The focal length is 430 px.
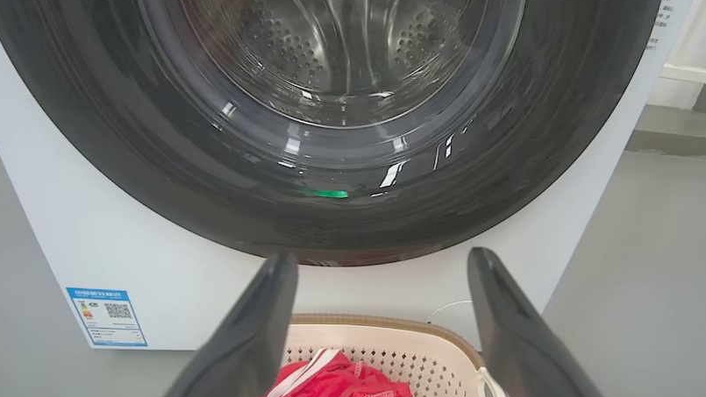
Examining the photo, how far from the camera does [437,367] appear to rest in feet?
1.666

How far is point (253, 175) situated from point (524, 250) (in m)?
0.304

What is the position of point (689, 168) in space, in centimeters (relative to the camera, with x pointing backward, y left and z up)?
(-129.8, -112.3, 10.3)

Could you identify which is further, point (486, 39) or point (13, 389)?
point (13, 389)

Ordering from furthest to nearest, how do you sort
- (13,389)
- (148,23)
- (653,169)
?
(653,169)
(13,389)
(148,23)

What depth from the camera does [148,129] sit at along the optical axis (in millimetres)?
390

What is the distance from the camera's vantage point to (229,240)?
17.57 inches

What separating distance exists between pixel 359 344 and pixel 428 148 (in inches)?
10.13

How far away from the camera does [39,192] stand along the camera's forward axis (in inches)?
17.28

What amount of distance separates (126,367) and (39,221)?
21.5 centimetres

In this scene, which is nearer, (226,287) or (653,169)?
(226,287)

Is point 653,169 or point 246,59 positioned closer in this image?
point 246,59

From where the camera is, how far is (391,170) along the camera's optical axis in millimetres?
436

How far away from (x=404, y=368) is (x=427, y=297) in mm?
94

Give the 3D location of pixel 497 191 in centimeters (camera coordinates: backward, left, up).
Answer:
(-40.7, -14.2, 0.7)

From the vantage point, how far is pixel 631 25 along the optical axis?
31.4cm

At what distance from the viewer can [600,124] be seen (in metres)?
0.352

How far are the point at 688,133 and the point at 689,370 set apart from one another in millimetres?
963

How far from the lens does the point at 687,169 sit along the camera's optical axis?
4.256ft

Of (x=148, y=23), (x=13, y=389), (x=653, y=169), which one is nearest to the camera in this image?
(x=148, y=23)

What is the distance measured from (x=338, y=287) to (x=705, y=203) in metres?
1.223

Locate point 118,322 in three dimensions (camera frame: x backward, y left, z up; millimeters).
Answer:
(-544, 288, -154)

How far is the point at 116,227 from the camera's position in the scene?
465mm
